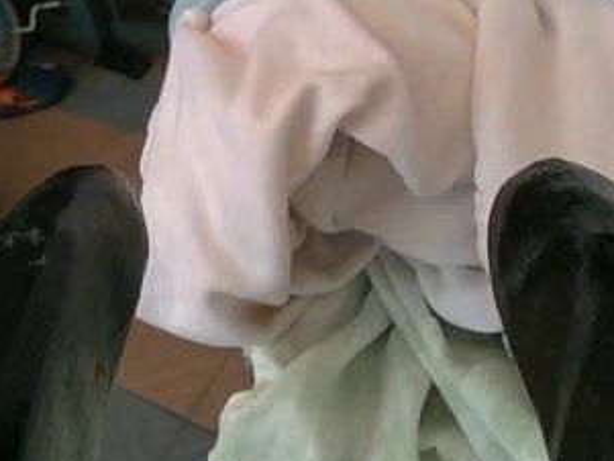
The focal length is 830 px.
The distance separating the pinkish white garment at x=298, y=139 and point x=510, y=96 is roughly 53 millimeters.
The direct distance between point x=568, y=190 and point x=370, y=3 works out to 131 millimeters.
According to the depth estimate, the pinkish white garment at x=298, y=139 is 198 millimeters from the camera.
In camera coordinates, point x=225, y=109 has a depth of 206 millimeters.
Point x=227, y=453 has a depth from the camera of 250 millimeters.
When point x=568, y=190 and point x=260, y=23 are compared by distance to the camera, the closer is point x=568, y=190.
